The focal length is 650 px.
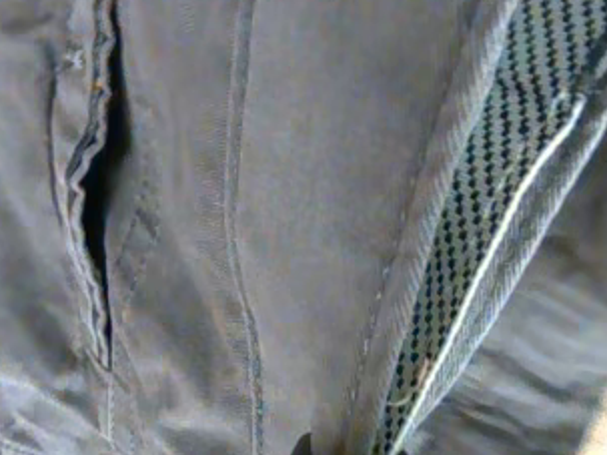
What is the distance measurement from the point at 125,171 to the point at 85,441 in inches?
4.80

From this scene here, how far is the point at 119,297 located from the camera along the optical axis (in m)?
0.245

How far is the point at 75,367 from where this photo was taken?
0.863ft

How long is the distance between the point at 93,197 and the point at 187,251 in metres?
0.043

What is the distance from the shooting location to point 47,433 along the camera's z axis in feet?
0.924

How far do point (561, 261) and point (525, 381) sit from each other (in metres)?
0.047

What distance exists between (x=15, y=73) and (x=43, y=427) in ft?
0.480

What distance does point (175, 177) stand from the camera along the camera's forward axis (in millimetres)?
218

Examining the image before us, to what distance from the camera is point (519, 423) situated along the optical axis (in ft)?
0.755

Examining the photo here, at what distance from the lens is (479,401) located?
0.752 feet

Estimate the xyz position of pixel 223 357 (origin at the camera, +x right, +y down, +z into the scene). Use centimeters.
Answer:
(-2.8, 4.6, 23.3)

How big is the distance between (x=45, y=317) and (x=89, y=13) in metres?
0.117

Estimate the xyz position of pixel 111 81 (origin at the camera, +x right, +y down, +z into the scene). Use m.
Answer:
(-0.063, -0.049, 0.223)

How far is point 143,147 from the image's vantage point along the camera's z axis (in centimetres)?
22.3

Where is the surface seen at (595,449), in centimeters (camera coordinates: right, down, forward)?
(12.4, 9.4, 26.3)

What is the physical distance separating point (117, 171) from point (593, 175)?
0.160m

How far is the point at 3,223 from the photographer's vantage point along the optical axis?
251 millimetres

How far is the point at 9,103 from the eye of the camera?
23.5cm
